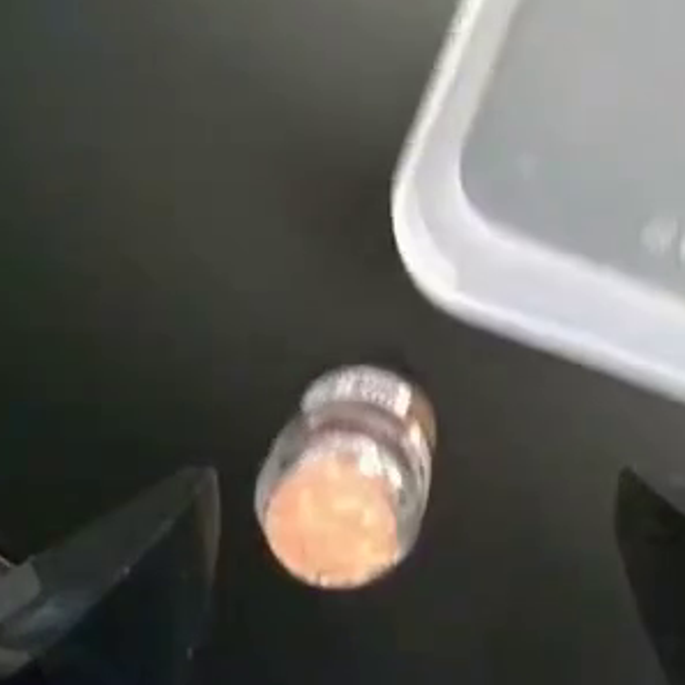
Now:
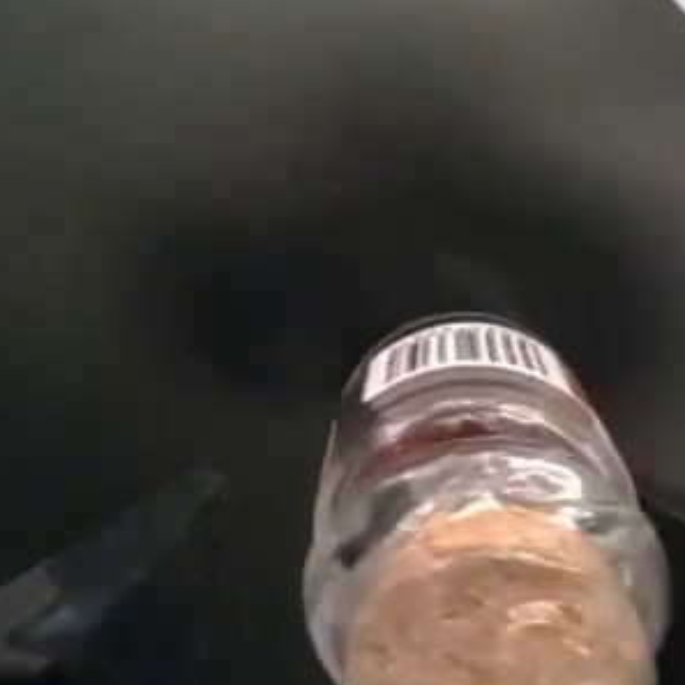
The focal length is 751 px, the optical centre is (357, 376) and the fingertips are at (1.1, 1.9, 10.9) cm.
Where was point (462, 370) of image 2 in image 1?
[350, 399]
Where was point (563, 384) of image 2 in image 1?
[403, 411]
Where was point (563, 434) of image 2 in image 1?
[387, 434]
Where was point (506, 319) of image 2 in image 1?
[400, 373]
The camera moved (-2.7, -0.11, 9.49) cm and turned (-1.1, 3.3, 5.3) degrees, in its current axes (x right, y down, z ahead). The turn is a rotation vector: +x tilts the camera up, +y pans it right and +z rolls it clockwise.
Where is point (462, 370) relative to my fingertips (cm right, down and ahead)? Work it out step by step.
Match in image 1: (350, 399)
Lens distortion: small
Without the rotation = (350, 399) rotated by (1.1, -3.3, -5.3) degrees = (308, 387)
Shift in x = 308 - 462 = -154 px
Pixels from centre = 308 - 357 = -49 px
Depth = (focal length * move right - pixels from centre * move ahead) / shift = (751 * (-2.7) - (-49) * 9.49) / (-154) = (-2027.7 - (-465.01)) / (-154) = -1562.69 / (-154) = 10.1 cm
Right of the camera = (x - centre x) * depth / focal length = (462 - 357) * 10.1 / 751 = 1.4 cm
Down from the camera = (y - centre y) * depth / focal length = (370 - 376) * 10.1 / 751 = -0.1 cm
From the fingertips = (right, down, depth) - fingertips = (1.4, -0.1, 10.1) - (1.1, 1.9, 10.9) = (0.3, -2.0, -0.8) cm
Would closing now pinch that exact spot? no
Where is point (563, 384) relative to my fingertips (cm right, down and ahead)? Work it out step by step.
Match in image 1: (403, 411)
Lens distortion: small
Without the rotation = (403, 411) rotated by (1.1, -3.3, -5.3) degrees = (362, 394)
Shift in x = 362 - 563 = -201 px
Pixels from centre = 362 - 357 = 5 px
Depth = (focal length * move right - pixels from centre * move ahead) / shift = (751 * (-2.7) - 5 * 9.49) / (-201) = (-2027.7 - 47.45) / (-201) = -2075.15 / (-201) = 10.3 cm
Right of the camera = (x - centre x) * depth / focal length = (563 - 357) * 10.3 / 751 = 2.8 cm
Down from the camera = (y - centre y) * depth / focal length = (384 - 376) * 10.3 / 751 = 0.1 cm
From the fingertips = (right, down, depth) - fingertips = (2.8, 0.1, 10.3) - (1.1, 1.9, 10.9) = (1.7, -1.8, -0.6) cm
Would closing now pinch that exact spot? no
